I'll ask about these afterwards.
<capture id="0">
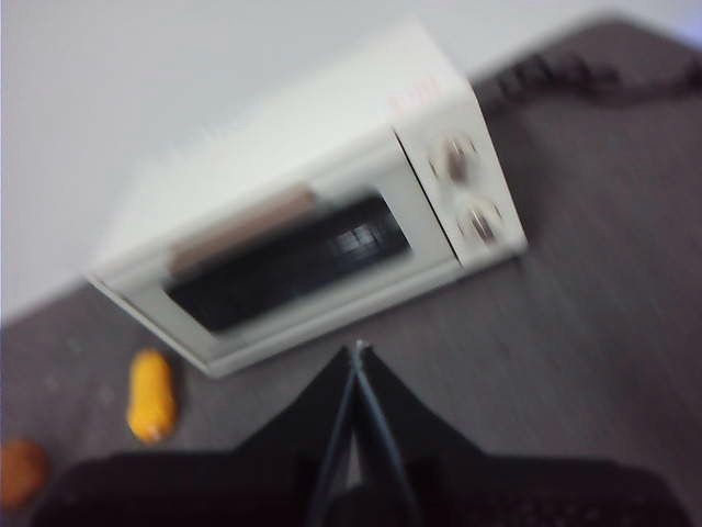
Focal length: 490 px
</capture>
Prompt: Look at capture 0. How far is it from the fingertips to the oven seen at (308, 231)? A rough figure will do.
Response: 30 cm

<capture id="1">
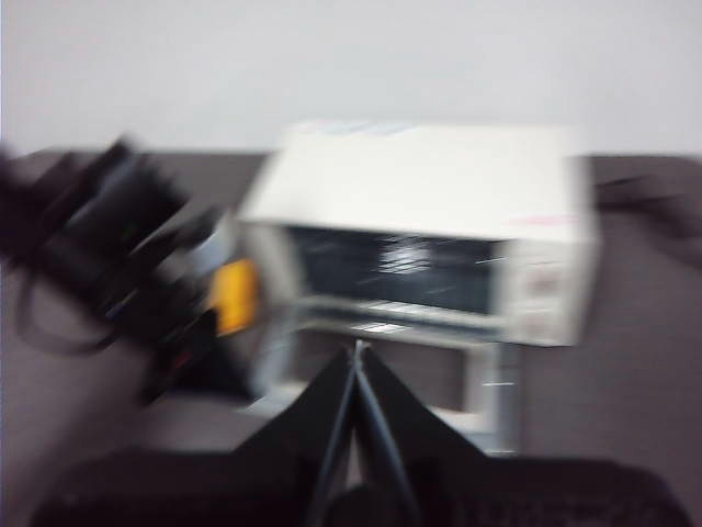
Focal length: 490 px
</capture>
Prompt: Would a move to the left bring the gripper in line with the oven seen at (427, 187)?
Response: no

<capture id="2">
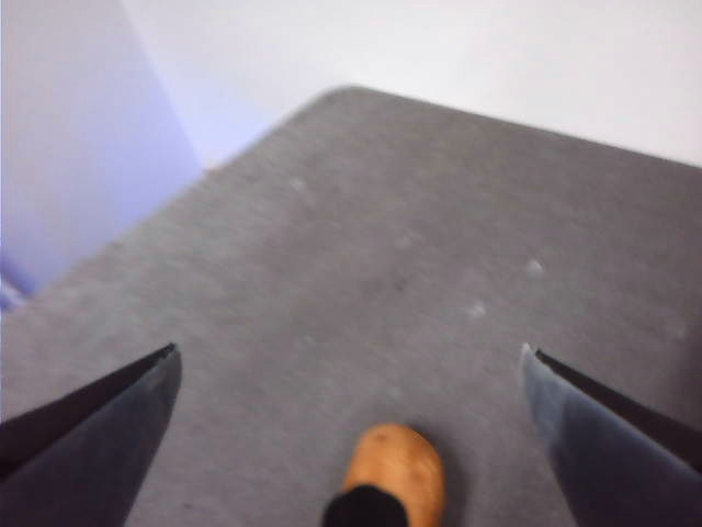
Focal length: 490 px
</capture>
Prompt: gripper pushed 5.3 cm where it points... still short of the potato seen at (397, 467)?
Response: yes

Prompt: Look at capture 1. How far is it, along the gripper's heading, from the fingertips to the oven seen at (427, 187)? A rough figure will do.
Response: 42 cm

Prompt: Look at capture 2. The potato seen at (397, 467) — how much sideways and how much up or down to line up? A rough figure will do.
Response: right 2 cm, down 15 cm

